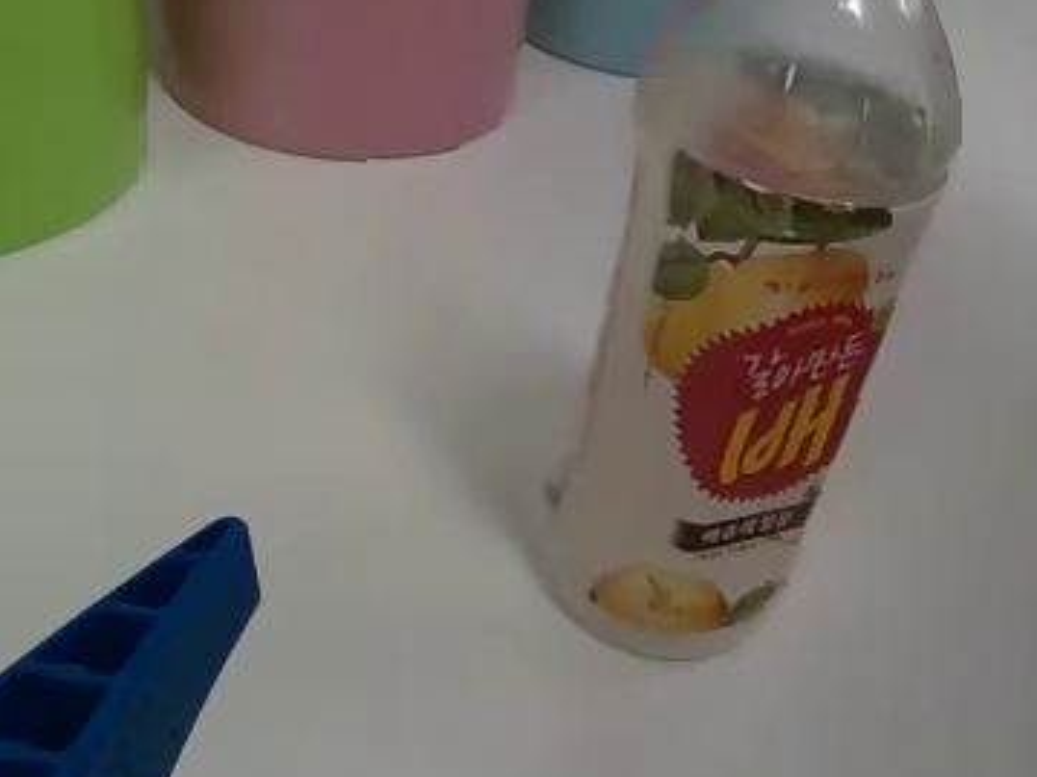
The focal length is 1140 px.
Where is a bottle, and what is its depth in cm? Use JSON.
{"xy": [790, 151], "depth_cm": 21.3}
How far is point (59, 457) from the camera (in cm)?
30.2
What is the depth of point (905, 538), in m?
0.336
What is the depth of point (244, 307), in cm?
36.6
